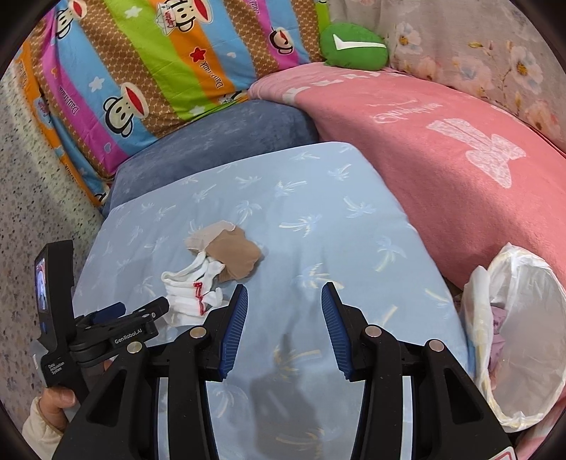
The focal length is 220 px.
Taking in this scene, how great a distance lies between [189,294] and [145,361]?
0.20 m

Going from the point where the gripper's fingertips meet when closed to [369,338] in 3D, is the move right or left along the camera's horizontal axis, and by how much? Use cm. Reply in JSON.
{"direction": "right", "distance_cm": 3.1}

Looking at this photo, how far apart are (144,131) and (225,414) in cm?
96.1

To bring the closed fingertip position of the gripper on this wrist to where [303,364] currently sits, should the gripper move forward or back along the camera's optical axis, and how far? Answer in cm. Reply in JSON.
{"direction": "forward", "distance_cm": 5.7}

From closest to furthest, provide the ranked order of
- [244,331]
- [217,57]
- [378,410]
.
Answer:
[378,410] < [244,331] < [217,57]

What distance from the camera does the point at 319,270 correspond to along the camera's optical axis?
0.25m

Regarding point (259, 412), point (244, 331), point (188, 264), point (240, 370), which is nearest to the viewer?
point (259, 412)

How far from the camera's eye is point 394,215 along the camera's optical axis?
0.915 feet

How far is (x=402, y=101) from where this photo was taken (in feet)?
1.48

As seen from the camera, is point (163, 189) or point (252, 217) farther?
point (163, 189)

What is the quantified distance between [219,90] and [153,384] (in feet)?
3.30

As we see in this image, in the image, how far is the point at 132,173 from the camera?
23.17 inches

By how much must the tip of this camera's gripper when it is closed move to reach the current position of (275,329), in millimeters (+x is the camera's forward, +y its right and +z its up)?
(87, -11, -59)

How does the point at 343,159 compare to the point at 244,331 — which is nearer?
the point at 244,331

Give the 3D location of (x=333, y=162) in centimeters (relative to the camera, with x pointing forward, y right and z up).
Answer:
(38.2, 9.0, 14.0)

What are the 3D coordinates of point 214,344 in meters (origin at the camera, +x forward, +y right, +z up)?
(0.075, -0.027, -0.041)

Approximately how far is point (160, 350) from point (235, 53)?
1.01m

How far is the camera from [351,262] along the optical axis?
24.9 cm

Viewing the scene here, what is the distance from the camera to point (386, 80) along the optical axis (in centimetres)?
60.6

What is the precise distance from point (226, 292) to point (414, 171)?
38.5 cm

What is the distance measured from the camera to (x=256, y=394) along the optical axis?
0.568ft

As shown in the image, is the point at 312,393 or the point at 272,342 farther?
the point at 272,342

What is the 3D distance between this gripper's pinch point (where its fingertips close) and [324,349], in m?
0.10

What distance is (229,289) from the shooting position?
10.12 inches

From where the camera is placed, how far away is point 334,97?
51.0 cm

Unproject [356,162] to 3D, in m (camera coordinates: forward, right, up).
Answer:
(0.371, 0.132, 0.138)

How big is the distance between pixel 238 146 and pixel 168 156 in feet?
0.78
